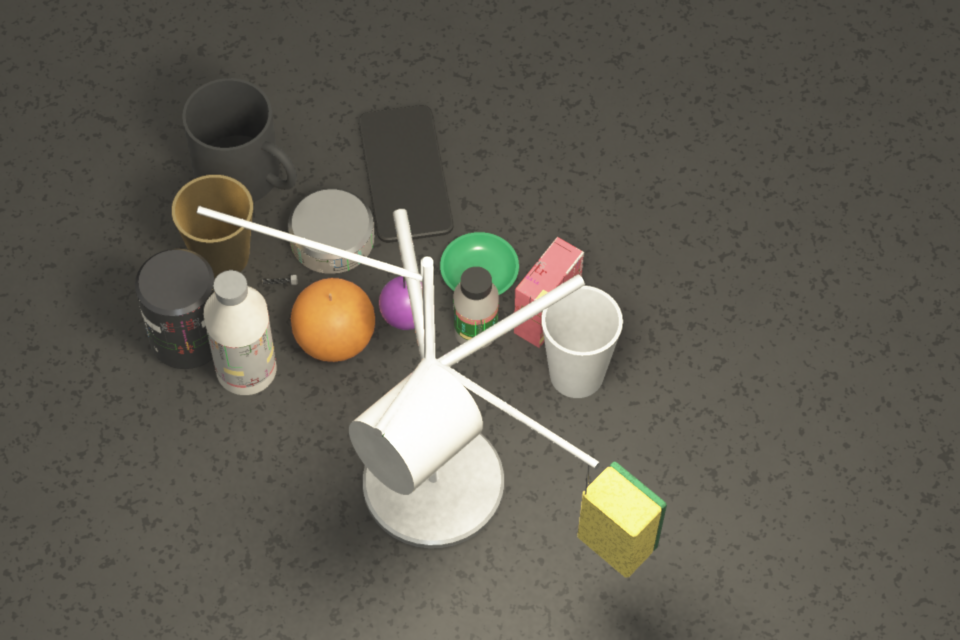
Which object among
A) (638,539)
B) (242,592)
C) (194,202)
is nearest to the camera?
(638,539)

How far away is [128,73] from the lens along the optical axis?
2157 millimetres

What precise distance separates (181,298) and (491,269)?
32.4 cm

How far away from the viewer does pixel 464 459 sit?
1.91 metres

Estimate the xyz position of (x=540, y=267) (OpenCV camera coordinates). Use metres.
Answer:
(0.058, -0.050, 1.938)

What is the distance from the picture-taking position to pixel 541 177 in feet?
6.87

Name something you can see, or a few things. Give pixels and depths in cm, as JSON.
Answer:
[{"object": "bowl", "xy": [480, 255], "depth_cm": 203.9}, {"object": "can", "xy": [176, 306], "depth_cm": 188.4}]

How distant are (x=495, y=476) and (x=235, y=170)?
0.41 metres

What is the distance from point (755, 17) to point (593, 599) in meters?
0.70

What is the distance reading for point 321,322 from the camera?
1923 mm

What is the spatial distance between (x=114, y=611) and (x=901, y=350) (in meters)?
0.80

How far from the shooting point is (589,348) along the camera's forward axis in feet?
6.48

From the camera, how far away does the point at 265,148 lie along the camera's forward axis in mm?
2007

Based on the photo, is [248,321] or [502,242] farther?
[502,242]

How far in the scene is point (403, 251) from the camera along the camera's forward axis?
5.739 feet

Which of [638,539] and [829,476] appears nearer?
[638,539]

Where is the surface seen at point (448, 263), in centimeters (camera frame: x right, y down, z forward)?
(-3.2, -5.6, 202.7)

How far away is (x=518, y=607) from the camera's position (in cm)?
185.3
